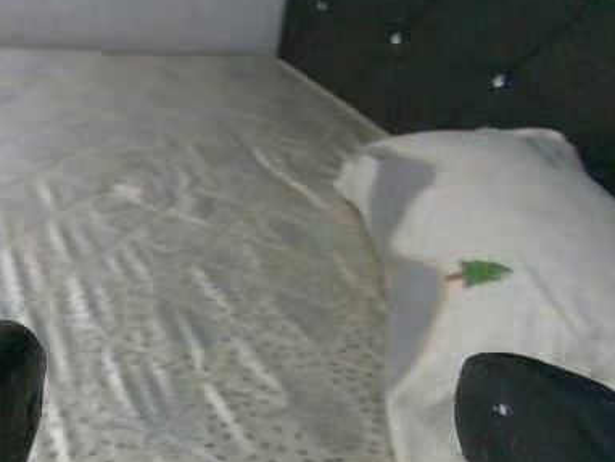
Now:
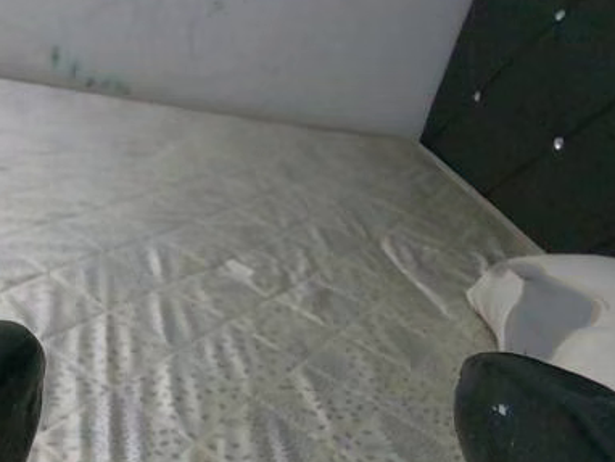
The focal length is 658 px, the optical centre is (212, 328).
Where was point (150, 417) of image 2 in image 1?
[69, 324]
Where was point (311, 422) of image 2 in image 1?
[213, 306]
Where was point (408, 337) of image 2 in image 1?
[287, 227]
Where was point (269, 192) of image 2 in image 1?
[142, 118]
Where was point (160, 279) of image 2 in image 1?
[54, 208]
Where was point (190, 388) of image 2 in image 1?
[101, 295]
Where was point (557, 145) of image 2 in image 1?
[395, 41]
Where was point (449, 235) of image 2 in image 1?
[313, 137]
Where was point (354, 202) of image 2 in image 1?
[223, 117]
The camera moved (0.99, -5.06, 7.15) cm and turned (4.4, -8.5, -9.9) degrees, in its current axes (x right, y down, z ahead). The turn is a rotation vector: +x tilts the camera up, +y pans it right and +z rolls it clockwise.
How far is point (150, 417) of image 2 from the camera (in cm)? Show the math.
Same point in image 1: (69, 324)
Lens distortion: small
Corrected for the turn = (69, 324) rotated by (-4.4, 8.5, 9.9) degrees = (167, 358)
Disparity in y = 358 − 417 = -59 px
Pixels from centre = 358 − 328 = 30 px
Depth = (focal length × move down − pixels from centre × move ahead) ÷ disparity = (658 × (-5.06) − 30 × 7.15) ÷ (-59) = (-3329.48 − 214.5) ÷ (-59) = -3543.98 ÷ (-59) = 60.1 cm
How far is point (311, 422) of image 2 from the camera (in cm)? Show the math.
Same point in image 1: (213, 306)
Lens distortion: small
Corrected for the turn = (213, 306) rotated by (-4.4, 8.5, 9.9) degrees = (310, 365)
Disparity in y = 365 − 422 = -57 px
Pixels from centre = 365 − 328 = 37 px
Depth = (focal length × move down − pixels from centre × move ahead) ÷ disparity = (658 × (-5.06) − 37 × 7.15) ÷ (-57) = (-3329.48 − 264.55) ÷ (-57) = -3594.03 ÷ (-57) = 63.1 cm
